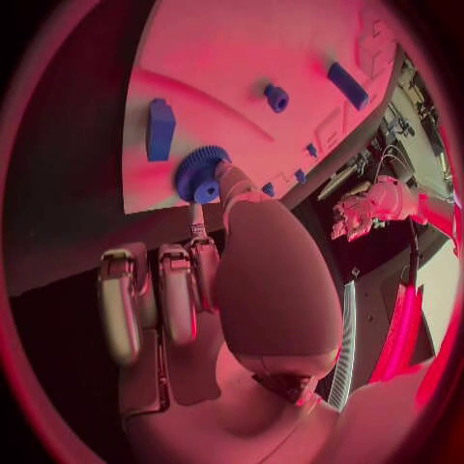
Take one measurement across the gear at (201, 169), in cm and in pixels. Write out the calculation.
True size ≈ 5.2 cm
Edge pixels: (190, 202), (210, 145)
Apparent size = √((210 − 190)² + (202 − 145)²) = 60 px
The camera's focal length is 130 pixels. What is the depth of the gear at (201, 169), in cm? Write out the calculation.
Distance = focal length × true size / apparent size = 130 × 5.2 / 60 = 11.3 cm
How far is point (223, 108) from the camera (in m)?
0.079
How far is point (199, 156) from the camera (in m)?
0.101
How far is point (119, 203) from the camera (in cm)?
10.2
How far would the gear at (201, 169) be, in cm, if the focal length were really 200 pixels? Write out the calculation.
Distance = focal length × true size / apparent size = 200 × 5.2 / 60 = 17.3 cm
